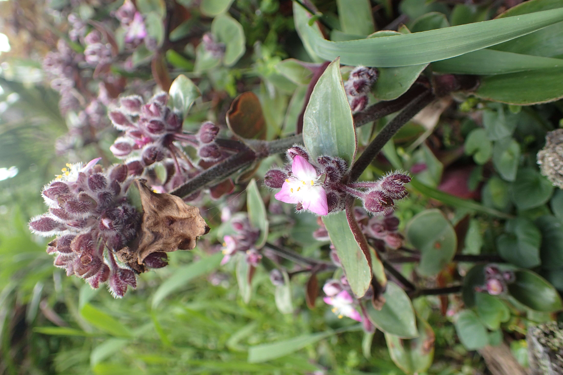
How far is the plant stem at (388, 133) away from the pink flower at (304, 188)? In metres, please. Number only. 0.034
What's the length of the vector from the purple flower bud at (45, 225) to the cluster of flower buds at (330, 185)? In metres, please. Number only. 0.067
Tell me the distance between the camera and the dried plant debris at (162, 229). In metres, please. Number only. 0.091
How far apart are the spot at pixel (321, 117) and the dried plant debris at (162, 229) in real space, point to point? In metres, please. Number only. 0.044
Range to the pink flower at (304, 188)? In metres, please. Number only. 0.088
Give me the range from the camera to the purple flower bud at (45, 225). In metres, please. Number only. 0.097
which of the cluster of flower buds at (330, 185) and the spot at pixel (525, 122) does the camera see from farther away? spot at pixel (525, 122)
